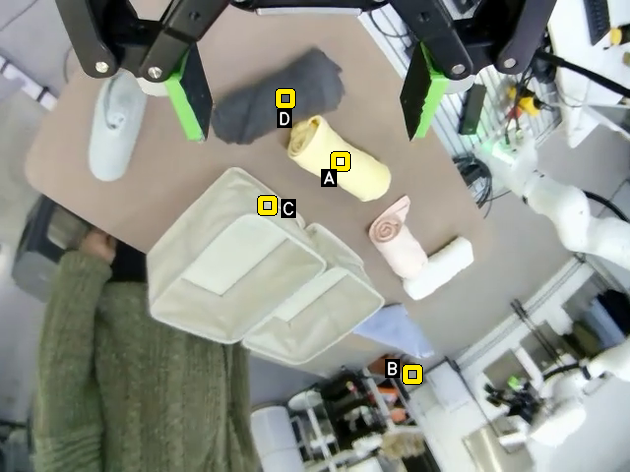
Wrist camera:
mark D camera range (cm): 51.0
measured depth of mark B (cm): 380.8
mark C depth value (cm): 59.2
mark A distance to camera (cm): 60.2
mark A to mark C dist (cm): 14.4
